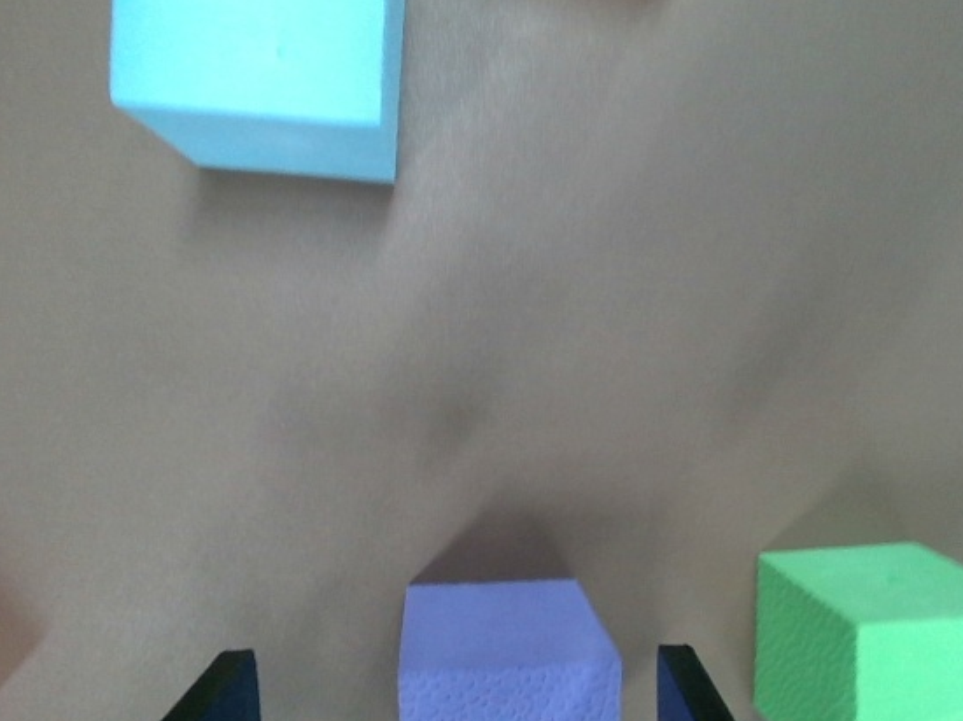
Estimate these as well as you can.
[request] Quick one: in the hand's frame, is the light blue block at 275,81 up or down from the tool line, and how far? Tell me briefly.
[reply] Go 0.136 meters up.
[request] Lining up with the purple block at 508,667 — what's the left/right and up/down move for the gripper? Tell me briefly.
[reply] Needs 0.013 meters right and 0.010 meters down to point at the purple block at 508,667.
[request] Is the green cube inside 0.2 meters of the manipulator's finger tips? True or false?
[reply] True.
[request] The gripper needs to line up with the light blue block at 275,81; what side-to-side move does that take? Tell me briefly.
[reply] Probably 0.041 meters left.
